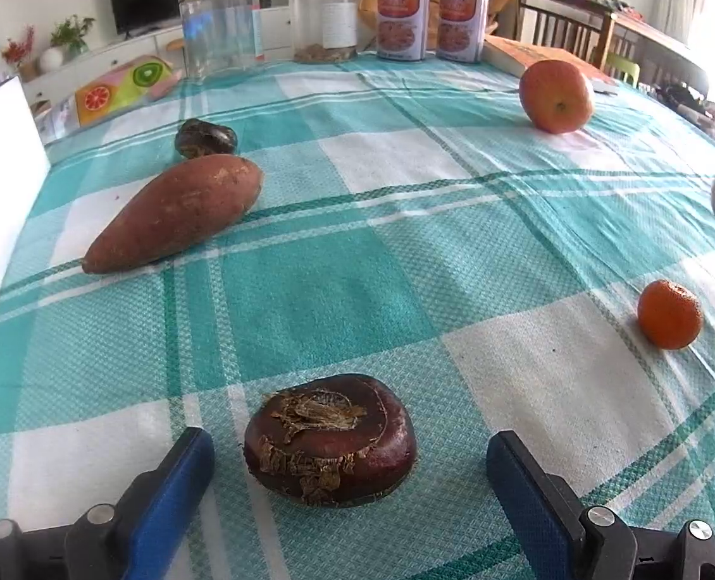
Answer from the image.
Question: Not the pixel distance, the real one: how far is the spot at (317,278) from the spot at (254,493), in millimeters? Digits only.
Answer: 88

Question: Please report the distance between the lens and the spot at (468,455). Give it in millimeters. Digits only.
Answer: 110

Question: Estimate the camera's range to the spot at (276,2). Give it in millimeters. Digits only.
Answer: 2041

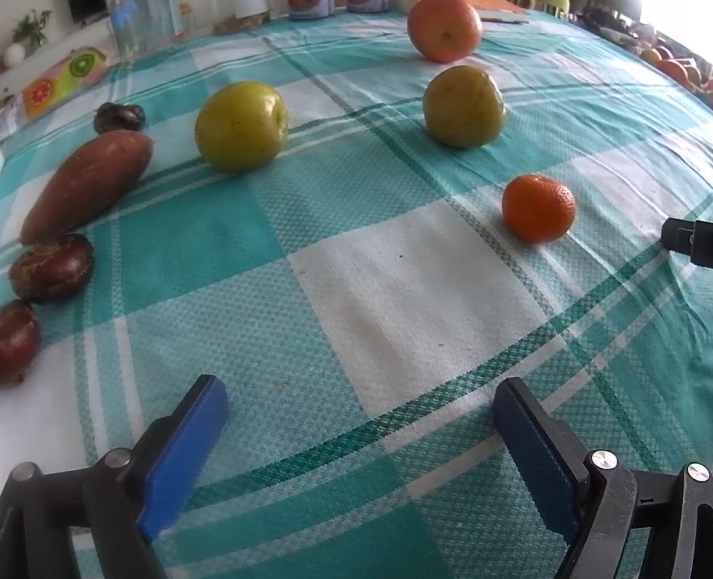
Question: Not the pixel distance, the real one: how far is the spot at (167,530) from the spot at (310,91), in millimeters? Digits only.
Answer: 269

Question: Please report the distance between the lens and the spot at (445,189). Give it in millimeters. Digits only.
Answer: 174

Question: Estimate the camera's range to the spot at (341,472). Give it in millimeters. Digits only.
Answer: 101

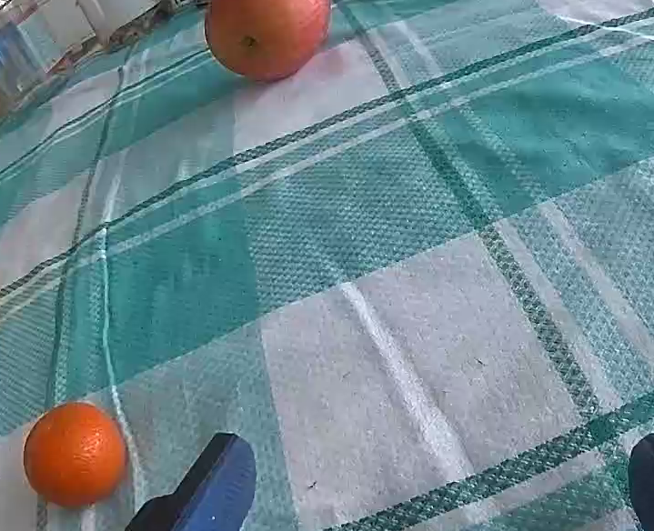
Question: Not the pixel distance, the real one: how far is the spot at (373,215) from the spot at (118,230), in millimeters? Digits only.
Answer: 130

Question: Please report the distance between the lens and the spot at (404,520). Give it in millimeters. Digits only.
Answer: 121

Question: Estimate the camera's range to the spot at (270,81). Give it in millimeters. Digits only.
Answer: 291

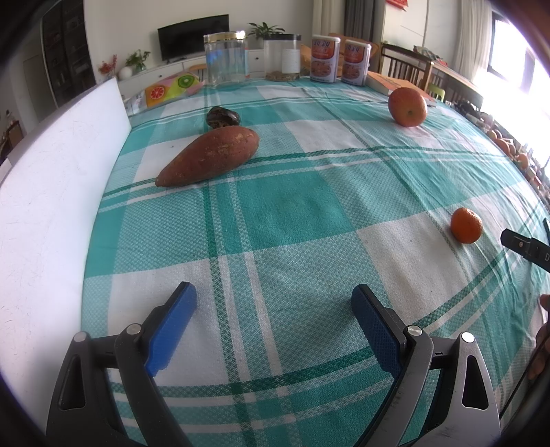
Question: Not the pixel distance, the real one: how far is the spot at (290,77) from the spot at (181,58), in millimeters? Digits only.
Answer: 2483

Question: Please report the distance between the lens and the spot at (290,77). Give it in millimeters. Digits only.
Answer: 376

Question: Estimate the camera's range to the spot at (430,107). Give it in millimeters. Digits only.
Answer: 388

